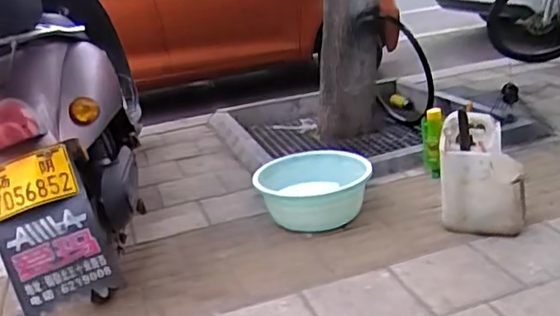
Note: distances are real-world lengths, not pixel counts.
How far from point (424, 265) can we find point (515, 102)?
1.138m

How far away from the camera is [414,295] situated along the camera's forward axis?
1427 millimetres

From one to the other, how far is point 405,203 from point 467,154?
367mm

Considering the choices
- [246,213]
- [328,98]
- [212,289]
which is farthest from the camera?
[328,98]

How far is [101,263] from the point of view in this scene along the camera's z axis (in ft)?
4.067

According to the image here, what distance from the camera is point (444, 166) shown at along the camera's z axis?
151.8 centimetres

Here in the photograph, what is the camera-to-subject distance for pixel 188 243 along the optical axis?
5.596 feet

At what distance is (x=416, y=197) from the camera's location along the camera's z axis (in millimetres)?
1795

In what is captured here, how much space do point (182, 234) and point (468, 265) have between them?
2.776 ft

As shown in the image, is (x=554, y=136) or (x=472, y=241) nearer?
(x=472, y=241)

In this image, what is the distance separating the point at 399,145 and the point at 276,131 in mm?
565

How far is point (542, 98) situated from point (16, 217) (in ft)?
6.944

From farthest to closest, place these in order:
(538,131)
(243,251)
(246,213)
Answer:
1. (538,131)
2. (246,213)
3. (243,251)

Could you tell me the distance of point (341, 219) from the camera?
165.5 cm

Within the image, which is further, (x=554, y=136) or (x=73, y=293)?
(x=554, y=136)

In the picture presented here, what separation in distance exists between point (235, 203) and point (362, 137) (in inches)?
31.86

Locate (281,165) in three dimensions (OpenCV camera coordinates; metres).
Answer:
(0.004, 0.022, 1.798)

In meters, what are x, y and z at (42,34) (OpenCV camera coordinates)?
(-0.553, -0.288, 1.333)

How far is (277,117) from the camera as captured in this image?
9.317ft

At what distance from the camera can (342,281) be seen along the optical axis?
4.691 ft

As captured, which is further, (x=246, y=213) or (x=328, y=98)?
(x=328, y=98)

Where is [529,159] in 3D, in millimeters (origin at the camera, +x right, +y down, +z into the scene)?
(846, 4, 1945)

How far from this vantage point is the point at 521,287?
1.390 meters
